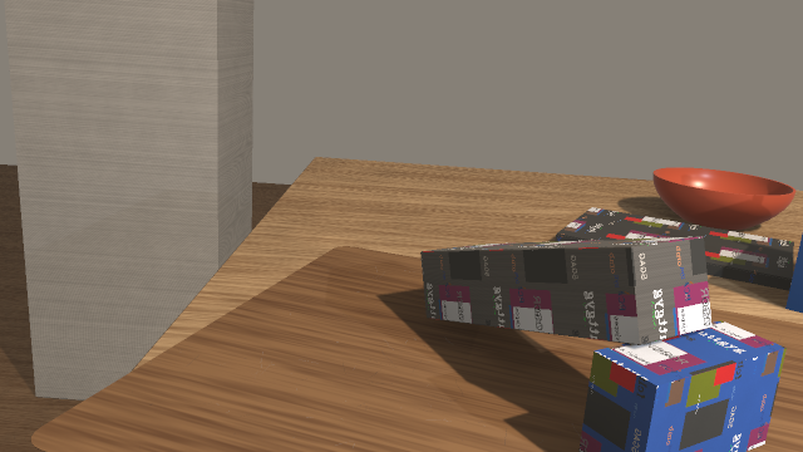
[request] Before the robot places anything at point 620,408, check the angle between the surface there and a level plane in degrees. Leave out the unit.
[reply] 90
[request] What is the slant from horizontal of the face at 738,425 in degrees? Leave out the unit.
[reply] 90
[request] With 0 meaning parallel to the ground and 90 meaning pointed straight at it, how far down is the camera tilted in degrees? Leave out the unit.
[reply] 15
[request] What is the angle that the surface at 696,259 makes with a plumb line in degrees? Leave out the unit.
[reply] 18
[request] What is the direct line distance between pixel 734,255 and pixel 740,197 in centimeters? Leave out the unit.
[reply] 10.7
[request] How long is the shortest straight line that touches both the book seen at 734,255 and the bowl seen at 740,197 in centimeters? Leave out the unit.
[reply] 2.1
